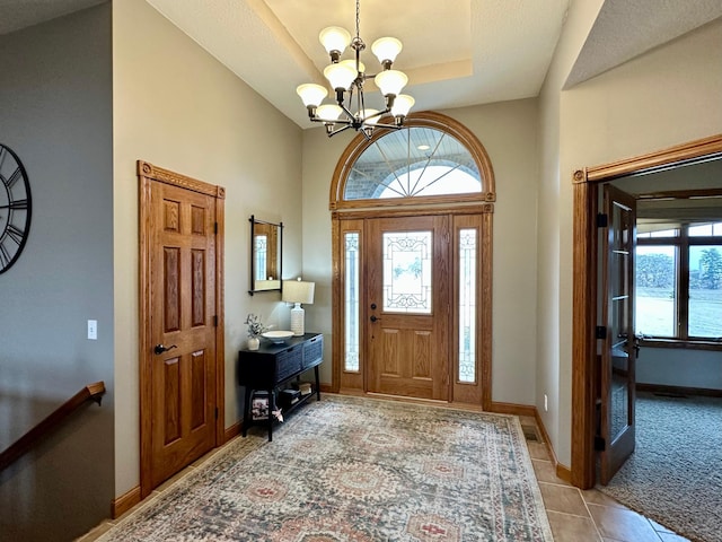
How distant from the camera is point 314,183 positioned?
15.3ft

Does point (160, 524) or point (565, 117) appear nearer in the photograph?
point (160, 524)

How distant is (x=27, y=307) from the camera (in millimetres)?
2523

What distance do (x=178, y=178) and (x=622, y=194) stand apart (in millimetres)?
3338

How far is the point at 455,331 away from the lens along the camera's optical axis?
414cm

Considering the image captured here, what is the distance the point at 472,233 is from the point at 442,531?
283cm

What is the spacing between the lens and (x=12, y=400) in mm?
2605

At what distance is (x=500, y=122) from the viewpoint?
3977 millimetres

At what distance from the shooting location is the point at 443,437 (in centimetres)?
336

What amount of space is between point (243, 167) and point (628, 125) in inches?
120

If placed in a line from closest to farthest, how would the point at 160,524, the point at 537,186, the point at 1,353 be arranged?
the point at 160,524 < the point at 1,353 < the point at 537,186

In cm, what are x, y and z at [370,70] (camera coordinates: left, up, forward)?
(-9, 196, 366)

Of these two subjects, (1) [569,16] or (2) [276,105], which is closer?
(1) [569,16]

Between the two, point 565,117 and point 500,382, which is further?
point 500,382

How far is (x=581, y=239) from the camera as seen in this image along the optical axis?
2584mm

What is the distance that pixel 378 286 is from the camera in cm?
441

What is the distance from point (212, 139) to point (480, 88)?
257cm

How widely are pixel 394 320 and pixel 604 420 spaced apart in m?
2.23

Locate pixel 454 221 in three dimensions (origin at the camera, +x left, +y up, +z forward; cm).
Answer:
(-103, 54, 413)

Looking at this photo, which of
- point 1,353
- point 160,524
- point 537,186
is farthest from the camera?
point 537,186

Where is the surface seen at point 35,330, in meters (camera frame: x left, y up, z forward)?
(2.18, -0.40, 2.50)

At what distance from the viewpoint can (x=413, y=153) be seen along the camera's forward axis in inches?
171

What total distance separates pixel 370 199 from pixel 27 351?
335 cm
